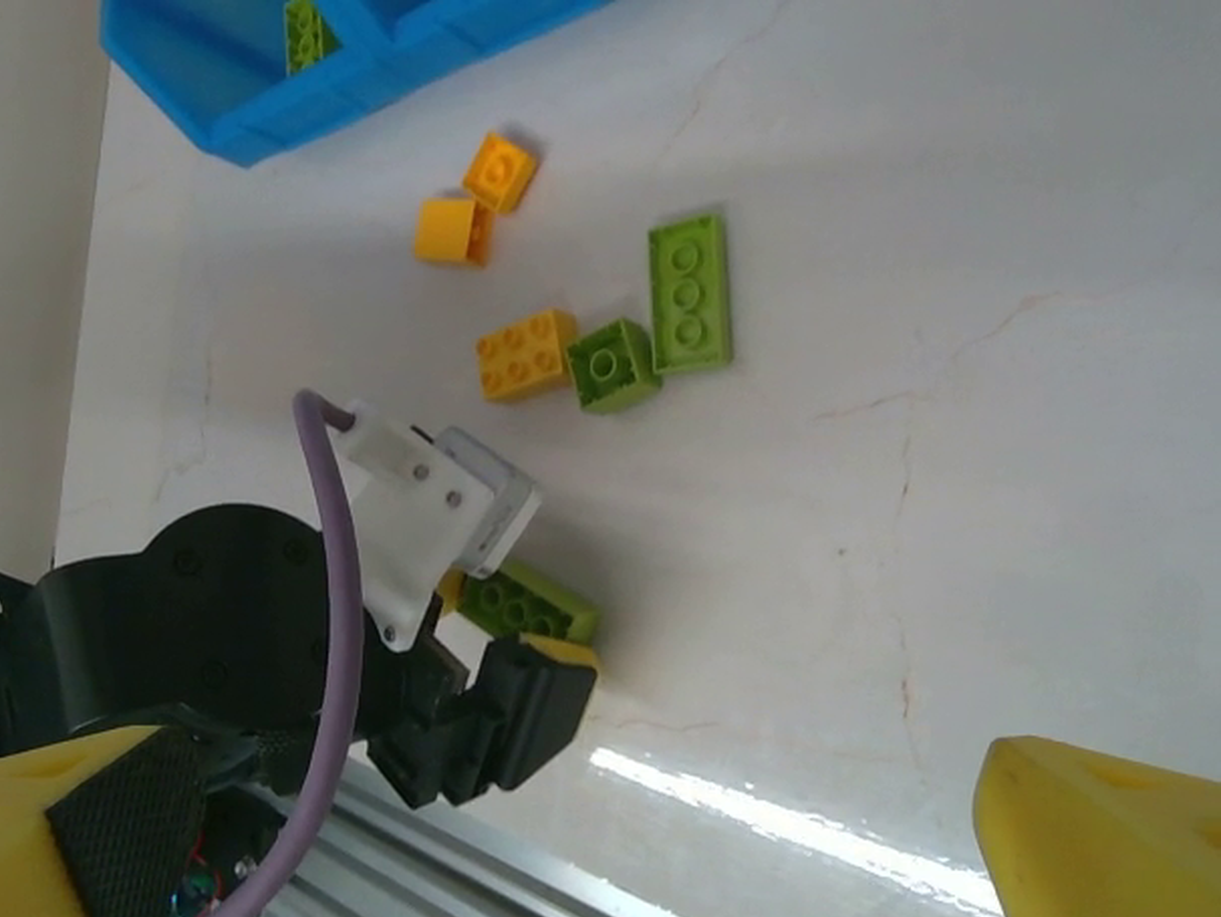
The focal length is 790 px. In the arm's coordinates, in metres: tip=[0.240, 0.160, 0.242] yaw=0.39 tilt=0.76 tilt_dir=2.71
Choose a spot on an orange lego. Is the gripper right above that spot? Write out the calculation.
Orange lego: pixel (502, 170)
Spot straight below the gripper: (925, 614)
Error right in the picture ≈ -0.187 m
Error up in the picture ≈ 0.206 m
Picture right, in the arm's axes = (cos(yaw), sin(yaw)) = (cos(0.39), sin(0.39)) = (0.925, 0.380)
Picture up, in the arm's axes = (-sin(yaw), cos(yaw)) = (-0.380, 0.925)
Move = error right · picture right + error up · picture up = -0.187 · (0.925, 0.380) + 0.206 · (-0.380, 0.925) = (-0.251, 0.119) m
Target = tip + move = (0.240, 0.160) + (-0.251, 0.119) = (-0.011, 0.279) m
Length of the move = √((-0.251)² + 0.119²) = 0.278 m
Lined up (within 0.02 m)? 0.278 ≥ 0.02, so no
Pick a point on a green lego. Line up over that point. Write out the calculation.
Green lego: pixel (686, 250)
Spot straight below the gripper: (925, 614)
Error right in the picture ≈ -0.090 m
Error up in the picture ≈ 0.148 m
Picture right, in the arm's axes = (cos(yaw), sin(yaw)) = (cos(0.39), sin(0.39)) = (0.925, 0.380)
Picture up, in the arm's axes = (-sin(yaw), cos(yaw)) = (-0.380, 0.925)
Move = error right · picture right + error up · picture up = -0.090 · (0.925, 0.380) + 0.148 · (-0.380, 0.925) = (-0.139, 0.103) m
Target = tip + move = (0.240, 0.160) + (-0.139, 0.103) = (0.101, 0.263) m
Length of the move = √((-0.139)² + 0.103²) = 0.173 m
Lined up to begin with (within 0.02 m)? 0.173 ≥ 0.02, so no
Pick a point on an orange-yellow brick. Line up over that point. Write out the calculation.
Orange-yellow brick: pixel (520, 357)
Spot straight below the gripper: (925, 614)
Error right in the picture ≈ -0.172 m
Error up in the picture ≈ 0.111 m
Picture right, in the arm's axes = (cos(yaw), sin(yaw)) = (cos(0.39), sin(0.39)) = (0.925, 0.380)
Picture up, in the arm's axes = (-sin(yaw), cos(yaw)) = (-0.380, 0.925)
Move = error right · picture right + error up · picture up = -0.172 · (0.925, 0.380) + 0.111 · (-0.380, 0.925) = (-0.201, 0.037) m
Target = tip + move = (0.240, 0.160) + (-0.201, 0.037) = (0.039, 0.197) m
Length of the move = √((-0.201)² + 0.037²) = 0.204 m
Lined up to begin with (within 0.02 m)? 0.204 ≥ 0.02, so no
